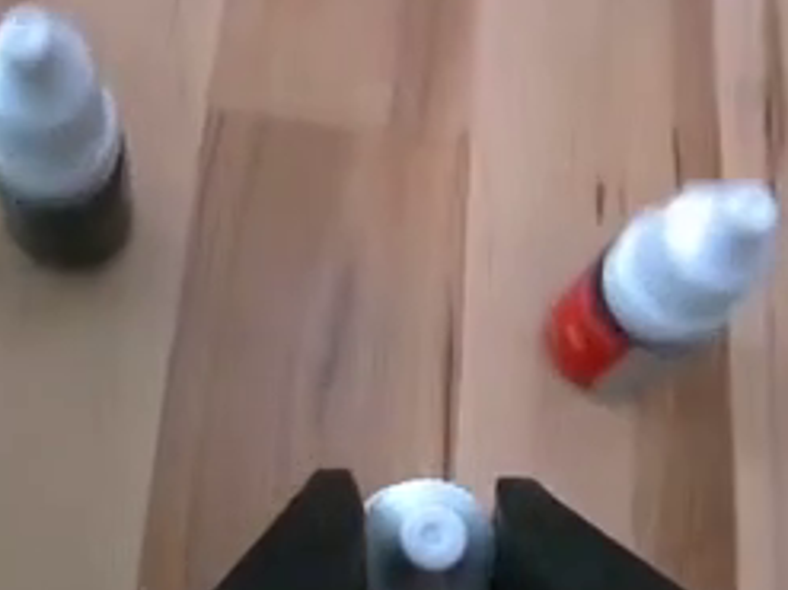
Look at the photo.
Would denying that the white-capped bottle at column 649, row 301 is to the left of the dark food coloring bottle at column 46, row 122 be a mistake?
Answer: no
An arrow drawn on the photo from the dark food coloring bottle at column 46, row 122 to the white-capped bottle at column 649, row 301 points which way horizontally, right or left?
Answer: right
